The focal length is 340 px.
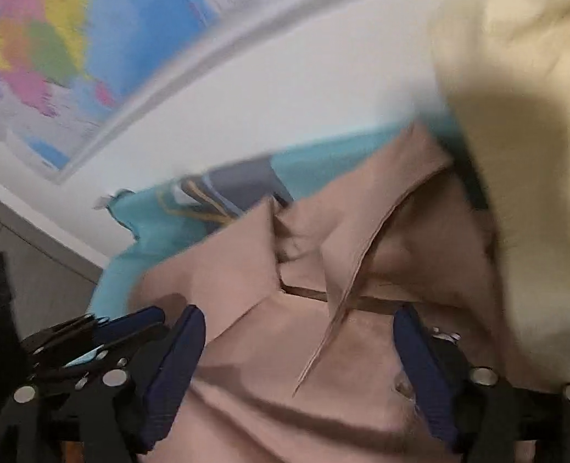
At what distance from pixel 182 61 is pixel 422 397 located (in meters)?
0.217

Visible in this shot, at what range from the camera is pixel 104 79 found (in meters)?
0.230

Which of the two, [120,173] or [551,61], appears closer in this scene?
[551,61]

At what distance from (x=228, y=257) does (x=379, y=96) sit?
0.474 feet

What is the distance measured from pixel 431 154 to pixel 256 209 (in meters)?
0.146

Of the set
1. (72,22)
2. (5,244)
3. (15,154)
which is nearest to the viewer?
(72,22)

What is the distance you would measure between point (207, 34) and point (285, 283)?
0.157m

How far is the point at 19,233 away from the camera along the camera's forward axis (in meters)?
1.085

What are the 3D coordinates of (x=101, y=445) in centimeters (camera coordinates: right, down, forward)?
(-3.7, 4.3, 5.0)

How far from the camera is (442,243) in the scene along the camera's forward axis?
14.0cm

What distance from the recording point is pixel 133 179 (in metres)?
0.405

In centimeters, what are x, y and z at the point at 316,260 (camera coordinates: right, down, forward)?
(2.0, 1.8, 21.1)

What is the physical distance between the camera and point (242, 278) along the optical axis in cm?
21.9

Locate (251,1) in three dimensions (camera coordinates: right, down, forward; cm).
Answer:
(-1.7, -11.2, 13.8)

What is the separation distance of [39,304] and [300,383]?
145.0 centimetres

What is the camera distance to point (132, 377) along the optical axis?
74 mm

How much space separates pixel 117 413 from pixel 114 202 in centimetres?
49.2

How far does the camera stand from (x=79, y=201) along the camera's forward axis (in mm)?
656

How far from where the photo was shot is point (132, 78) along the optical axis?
21.9 cm

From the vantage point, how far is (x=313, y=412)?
15.4 cm

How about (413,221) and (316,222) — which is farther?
(316,222)

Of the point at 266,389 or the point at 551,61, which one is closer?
the point at 551,61

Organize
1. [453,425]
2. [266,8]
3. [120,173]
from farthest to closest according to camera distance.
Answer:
[120,173] > [266,8] > [453,425]
